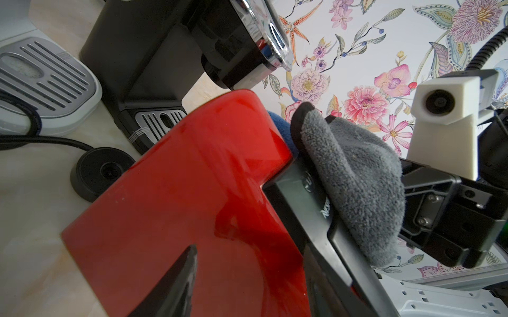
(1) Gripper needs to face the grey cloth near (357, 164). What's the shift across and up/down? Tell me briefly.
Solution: 71 mm to the right and 28 mm up.
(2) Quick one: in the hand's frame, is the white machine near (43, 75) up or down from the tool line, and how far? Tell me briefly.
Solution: Shift 74 mm up.
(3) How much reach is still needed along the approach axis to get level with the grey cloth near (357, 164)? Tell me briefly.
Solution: 42 mm or so.
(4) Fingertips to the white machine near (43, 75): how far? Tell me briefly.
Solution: Close to 267 mm.
